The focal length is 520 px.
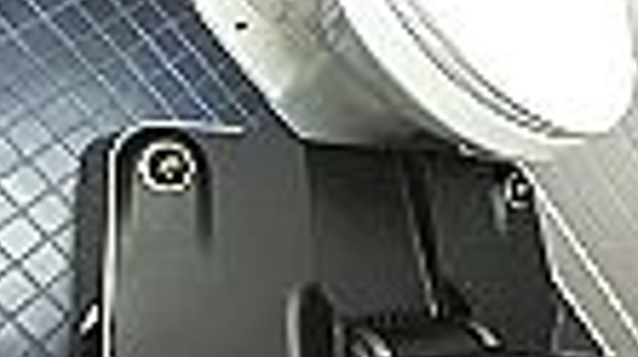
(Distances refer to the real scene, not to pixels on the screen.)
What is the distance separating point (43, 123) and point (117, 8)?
226 mm

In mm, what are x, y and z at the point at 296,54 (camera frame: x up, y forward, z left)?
(223, 944, 40)

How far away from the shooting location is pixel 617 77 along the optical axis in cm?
65.3

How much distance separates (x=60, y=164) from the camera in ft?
2.504

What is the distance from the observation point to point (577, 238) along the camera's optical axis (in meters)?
1.105

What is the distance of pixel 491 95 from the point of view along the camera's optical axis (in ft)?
1.868

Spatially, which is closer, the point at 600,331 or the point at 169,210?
the point at 169,210

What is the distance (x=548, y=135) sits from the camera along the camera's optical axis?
24.27 inches

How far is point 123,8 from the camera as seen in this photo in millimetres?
857

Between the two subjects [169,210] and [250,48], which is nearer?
[169,210]

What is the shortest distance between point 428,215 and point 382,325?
19.7 centimetres

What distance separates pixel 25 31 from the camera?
2.565 ft

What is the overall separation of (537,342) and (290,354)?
386mm

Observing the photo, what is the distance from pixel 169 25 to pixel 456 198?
0.554 m

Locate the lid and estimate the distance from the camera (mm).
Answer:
(485, 14), 557 mm

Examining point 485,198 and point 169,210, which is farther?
point 485,198

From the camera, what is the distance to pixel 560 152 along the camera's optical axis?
2.158 ft

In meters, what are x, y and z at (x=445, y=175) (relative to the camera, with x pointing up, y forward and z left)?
(0.004, 0.742, -0.184)
